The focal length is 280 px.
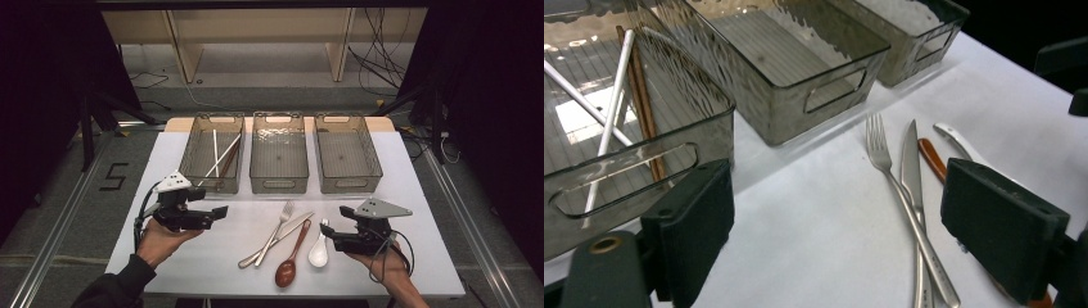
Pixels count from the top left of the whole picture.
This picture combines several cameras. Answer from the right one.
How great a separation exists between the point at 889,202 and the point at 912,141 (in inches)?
3.39

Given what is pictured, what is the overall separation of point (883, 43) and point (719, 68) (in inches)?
6.89

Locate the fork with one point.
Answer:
(903, 193)

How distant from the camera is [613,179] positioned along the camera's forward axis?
22.6 cm

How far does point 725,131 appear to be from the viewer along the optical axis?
0.207m

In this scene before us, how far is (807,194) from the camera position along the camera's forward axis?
25.6 cm

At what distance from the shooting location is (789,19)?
0.400 meters

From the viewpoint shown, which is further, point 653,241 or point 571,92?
point 571,92

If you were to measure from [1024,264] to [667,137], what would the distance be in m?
0.183

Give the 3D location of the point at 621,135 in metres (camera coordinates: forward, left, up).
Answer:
(0.246, 0.173, 0.017)

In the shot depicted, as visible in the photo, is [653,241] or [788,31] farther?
[788,31]

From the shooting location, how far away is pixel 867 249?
0.234 metres

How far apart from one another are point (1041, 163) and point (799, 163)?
0.991 feet

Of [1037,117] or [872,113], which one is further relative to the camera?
[1037,117]

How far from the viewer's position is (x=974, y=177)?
8.1 cm

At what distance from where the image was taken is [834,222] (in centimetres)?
24.4

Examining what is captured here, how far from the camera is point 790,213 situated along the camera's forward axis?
0.241 m

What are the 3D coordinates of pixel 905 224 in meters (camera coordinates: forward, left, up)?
(0.255, -0.082, -0.064)
